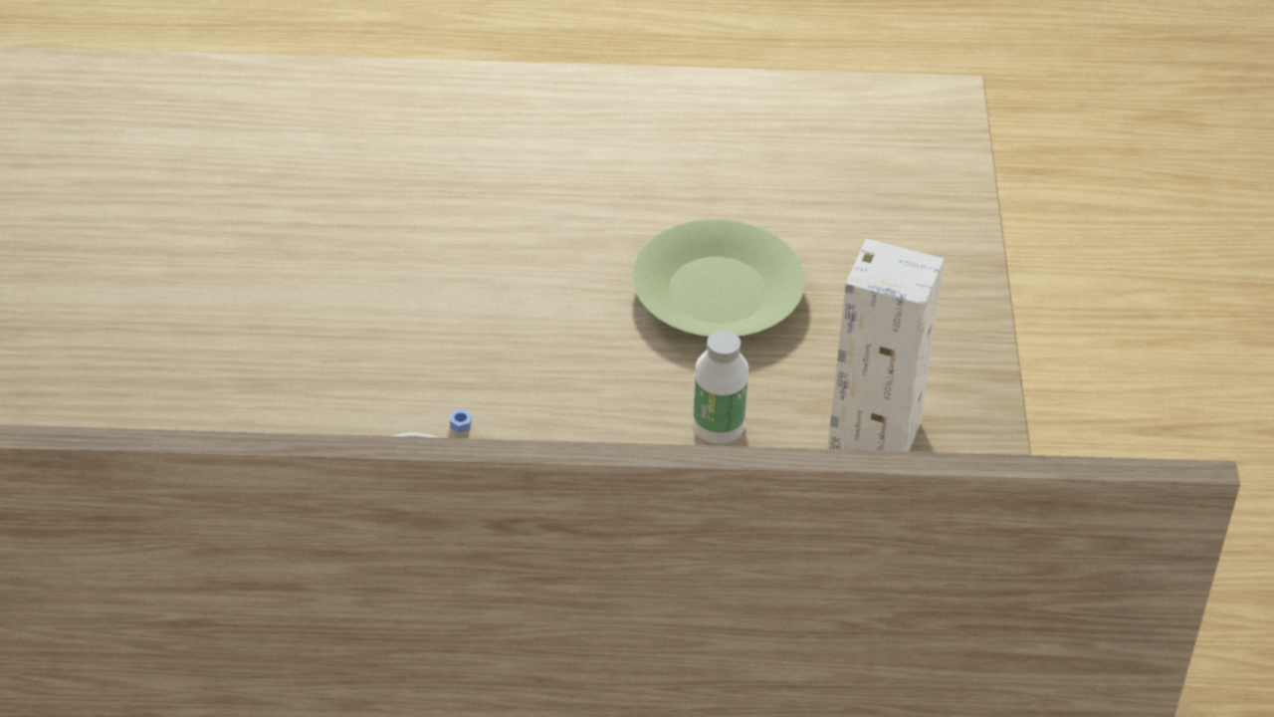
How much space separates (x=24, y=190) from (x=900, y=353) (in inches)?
37.22

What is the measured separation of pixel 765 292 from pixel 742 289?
0.078 ft

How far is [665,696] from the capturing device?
1.759m

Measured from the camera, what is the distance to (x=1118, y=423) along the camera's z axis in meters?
3.259

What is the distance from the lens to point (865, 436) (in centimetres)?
233.0

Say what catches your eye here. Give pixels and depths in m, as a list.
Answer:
- bottle (721,389): 2.309 m
- plate (719,277): 2.516 m

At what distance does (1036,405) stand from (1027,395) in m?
0.020

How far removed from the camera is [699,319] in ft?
8.113

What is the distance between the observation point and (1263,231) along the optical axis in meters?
3.531

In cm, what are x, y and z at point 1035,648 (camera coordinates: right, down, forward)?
(27.1, 19.7, 171.4)

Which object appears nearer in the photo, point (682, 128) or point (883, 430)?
point (883, 430)

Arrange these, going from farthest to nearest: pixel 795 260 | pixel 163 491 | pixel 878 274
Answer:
pixel 795 260 > pixel 878 274 > pixel 163 491

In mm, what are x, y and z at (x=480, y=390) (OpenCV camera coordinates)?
(-149, 31, 2402)

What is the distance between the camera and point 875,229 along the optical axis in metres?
2.578

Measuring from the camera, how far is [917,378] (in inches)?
89.54

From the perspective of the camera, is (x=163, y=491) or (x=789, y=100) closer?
(x=163, y=491)

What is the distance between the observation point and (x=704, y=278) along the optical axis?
2.515 metres

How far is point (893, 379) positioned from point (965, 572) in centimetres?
62.1
